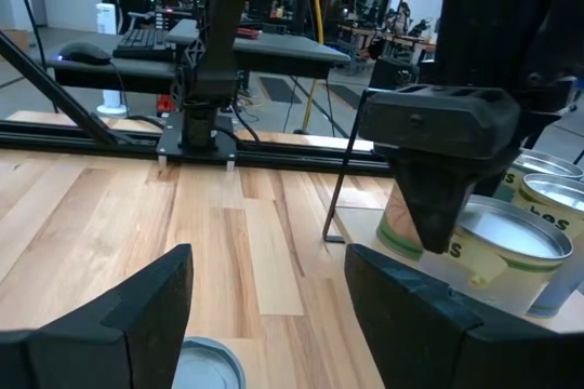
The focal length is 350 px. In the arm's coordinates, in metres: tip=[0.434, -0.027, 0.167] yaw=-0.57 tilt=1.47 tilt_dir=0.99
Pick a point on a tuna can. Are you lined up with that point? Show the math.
Tuna can: pixel (508, 250)
Spot straight below the gripper: below the image
Gap right in the image ~ 0.147 m
Gap up in the image ~ 0.074 m
Image right, in the arm's axes = (cos(yaw), sin(yaw)) = (cos(-0.57), sin(-0.57)) = (0.842, -0.540)
Image up, in the arm's axes = (-sin(yaw), cos(yaw)) = (0.540, 0.842)
Move = gap right * image right + gap up * image up = 0.147 * (0.842, -0.540) + 0.074 * (0.540, 0.842) = (0.164, -0.017) m
Target = tip + move = (0.434, -0.027) + (0.164, -0.017) = (0.598, -0.044) m
Distance to move = sqrt(0.164**2 + (-0.017)**2) = 0.165 m
Lined up (within 0.02 m)? 0.165 >= 0.02, so no
